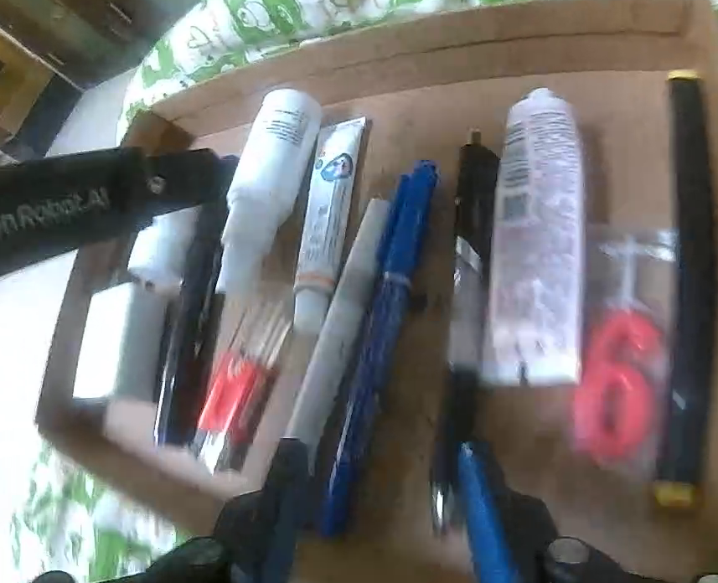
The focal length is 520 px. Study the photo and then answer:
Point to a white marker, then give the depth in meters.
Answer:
(341, 312), 0.182 meters

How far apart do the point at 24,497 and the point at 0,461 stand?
1575 millimetres

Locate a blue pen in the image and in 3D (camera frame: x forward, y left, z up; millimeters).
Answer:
(383, 328), at (174, -8, -13)

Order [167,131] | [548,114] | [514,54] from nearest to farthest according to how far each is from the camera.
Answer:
[548,114], [514,54], [167,131]

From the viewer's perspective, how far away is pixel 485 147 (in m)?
0.18

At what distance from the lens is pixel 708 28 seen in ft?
0.42

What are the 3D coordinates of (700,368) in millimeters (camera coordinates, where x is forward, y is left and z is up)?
(115, -91, -19)

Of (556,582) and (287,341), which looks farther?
(287,341)

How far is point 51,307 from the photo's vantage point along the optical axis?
1.52m

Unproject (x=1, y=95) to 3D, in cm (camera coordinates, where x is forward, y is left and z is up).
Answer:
(194.2, 174.3, 98.6)

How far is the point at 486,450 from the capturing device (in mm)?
111

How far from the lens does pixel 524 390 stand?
0.15m

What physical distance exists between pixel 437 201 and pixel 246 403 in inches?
4.18

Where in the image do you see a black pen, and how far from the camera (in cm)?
(471, 228), 16.9 cm

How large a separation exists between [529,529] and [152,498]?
15.7cm

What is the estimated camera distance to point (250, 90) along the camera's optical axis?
0.25m

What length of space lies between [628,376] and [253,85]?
0.22 meters

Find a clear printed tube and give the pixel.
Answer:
[538,245]

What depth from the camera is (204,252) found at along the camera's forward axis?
23.6cm

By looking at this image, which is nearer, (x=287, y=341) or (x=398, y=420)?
(x=398, y=420)

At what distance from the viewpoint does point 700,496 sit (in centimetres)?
10.6
